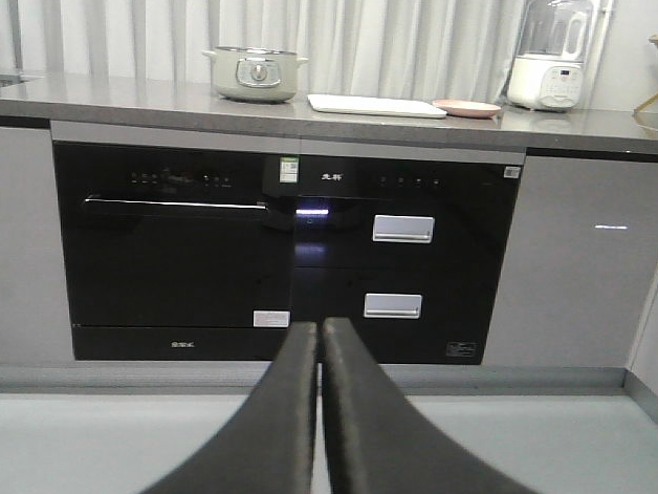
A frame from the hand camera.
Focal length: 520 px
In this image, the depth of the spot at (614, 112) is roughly 1.88 m.
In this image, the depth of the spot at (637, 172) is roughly 1.40 m.
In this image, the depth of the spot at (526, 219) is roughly 1.43 m.
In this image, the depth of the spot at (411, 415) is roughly 0.08 m.
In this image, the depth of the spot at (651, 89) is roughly 1.96 m.
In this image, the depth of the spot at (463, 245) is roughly 1.44 m.
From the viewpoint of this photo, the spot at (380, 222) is 1.39 m away.
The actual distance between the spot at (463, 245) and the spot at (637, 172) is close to 0.49 m.
